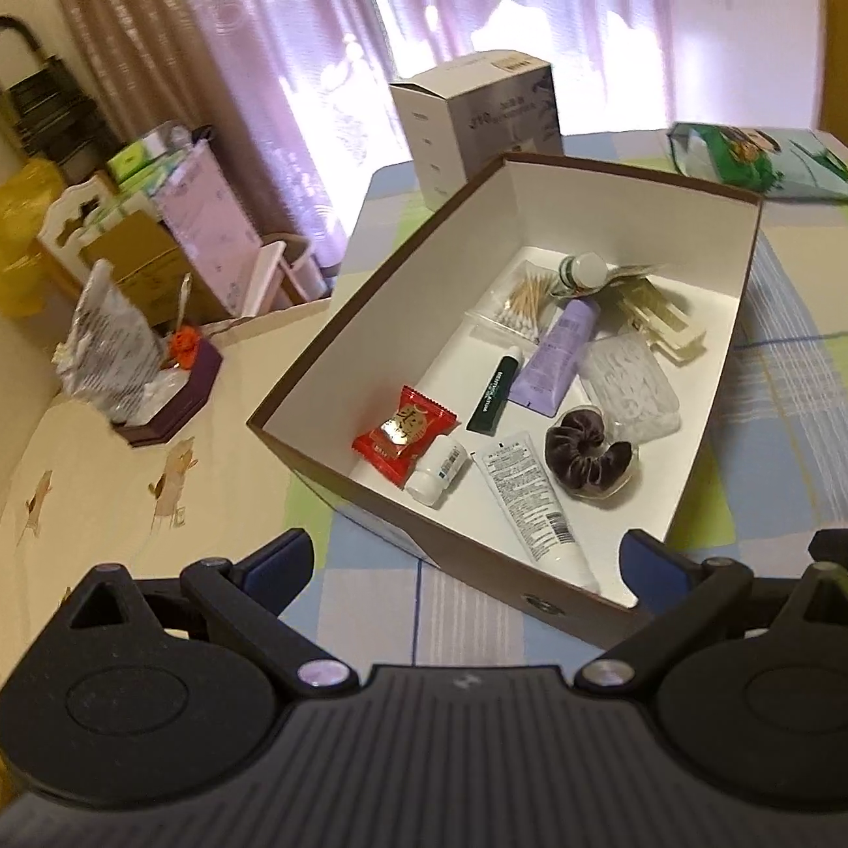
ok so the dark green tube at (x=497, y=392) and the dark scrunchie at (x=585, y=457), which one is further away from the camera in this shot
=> the dark green tube
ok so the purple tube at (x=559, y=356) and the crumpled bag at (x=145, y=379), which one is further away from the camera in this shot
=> the crumpled bag
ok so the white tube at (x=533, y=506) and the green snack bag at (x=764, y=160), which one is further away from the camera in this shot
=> the green snack bag
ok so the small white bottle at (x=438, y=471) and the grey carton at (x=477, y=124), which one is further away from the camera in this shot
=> the grey carton
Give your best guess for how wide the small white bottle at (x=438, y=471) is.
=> roughly 2.9 centimetres
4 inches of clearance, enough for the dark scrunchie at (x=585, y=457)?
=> yes
